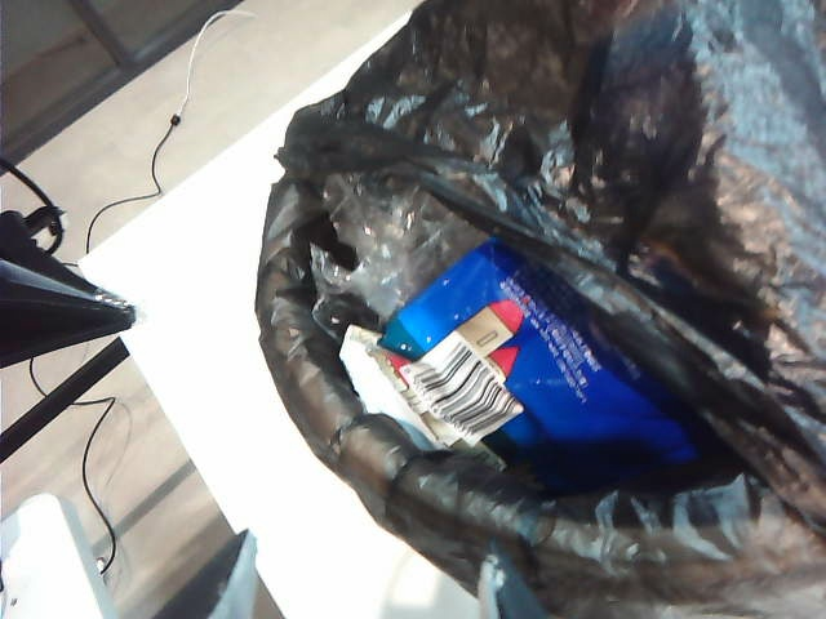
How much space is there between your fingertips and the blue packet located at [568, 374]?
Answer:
100 mm
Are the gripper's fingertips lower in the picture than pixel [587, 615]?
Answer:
no
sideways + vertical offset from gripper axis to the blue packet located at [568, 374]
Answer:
52 mm right, 29 mm down
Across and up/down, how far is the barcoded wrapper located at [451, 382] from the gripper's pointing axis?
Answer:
17 mm right, 36 mm down
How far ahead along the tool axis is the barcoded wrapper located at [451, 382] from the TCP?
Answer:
84 mm
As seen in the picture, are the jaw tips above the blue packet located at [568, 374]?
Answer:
no
